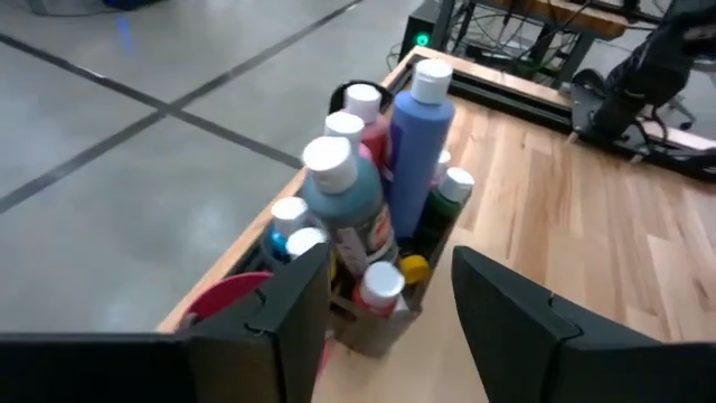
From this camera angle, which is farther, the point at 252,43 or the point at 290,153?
the point at 252,43

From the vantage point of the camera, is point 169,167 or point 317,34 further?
point 317,34

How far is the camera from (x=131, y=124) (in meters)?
1.81

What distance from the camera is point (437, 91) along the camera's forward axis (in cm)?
27.2

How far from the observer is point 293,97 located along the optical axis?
2232mm

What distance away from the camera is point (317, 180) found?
0.21 m

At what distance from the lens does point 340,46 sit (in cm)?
287.6

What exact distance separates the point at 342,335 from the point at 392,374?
0.175 ft

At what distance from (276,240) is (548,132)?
1.847 ft

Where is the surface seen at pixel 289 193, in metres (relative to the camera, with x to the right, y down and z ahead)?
(-0.083, -0.013, 0.426)

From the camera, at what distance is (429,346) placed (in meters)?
0.33

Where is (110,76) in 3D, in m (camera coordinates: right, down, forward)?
(-1.462, -0.747, 2.095)

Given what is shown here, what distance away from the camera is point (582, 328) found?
6.0 cm

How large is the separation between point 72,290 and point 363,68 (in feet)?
7.20

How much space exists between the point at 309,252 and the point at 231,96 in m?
2.27

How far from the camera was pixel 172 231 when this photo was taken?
1.41 meters

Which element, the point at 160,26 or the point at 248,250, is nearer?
the point at 248,250

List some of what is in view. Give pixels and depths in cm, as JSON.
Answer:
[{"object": "tall blue bottle", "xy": [417, 146], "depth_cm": 29.2}]
